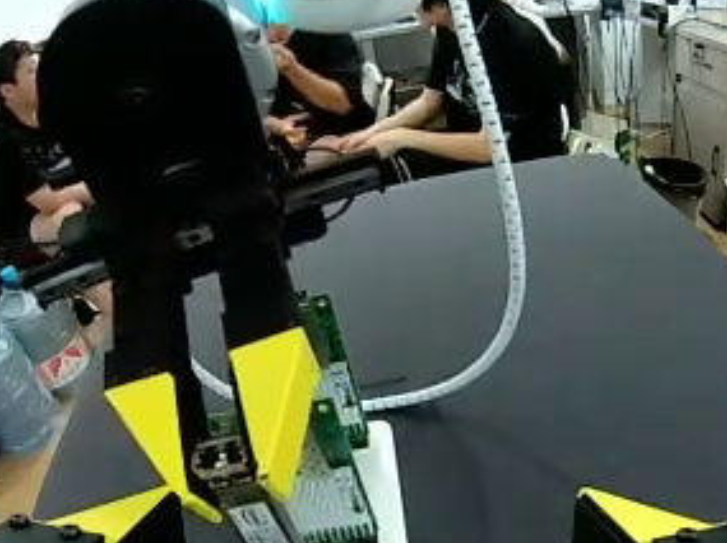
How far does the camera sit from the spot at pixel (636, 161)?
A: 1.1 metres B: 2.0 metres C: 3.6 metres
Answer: B
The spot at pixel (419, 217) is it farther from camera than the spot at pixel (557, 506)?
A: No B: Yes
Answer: B
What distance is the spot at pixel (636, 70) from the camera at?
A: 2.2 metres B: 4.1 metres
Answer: A
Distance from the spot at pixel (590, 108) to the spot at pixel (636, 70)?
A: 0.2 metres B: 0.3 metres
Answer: B
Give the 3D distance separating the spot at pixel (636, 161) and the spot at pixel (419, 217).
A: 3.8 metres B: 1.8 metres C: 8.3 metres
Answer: B
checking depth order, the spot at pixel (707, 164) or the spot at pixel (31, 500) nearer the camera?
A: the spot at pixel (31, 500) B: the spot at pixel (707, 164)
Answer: A
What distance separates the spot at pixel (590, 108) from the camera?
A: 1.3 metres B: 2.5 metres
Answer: B
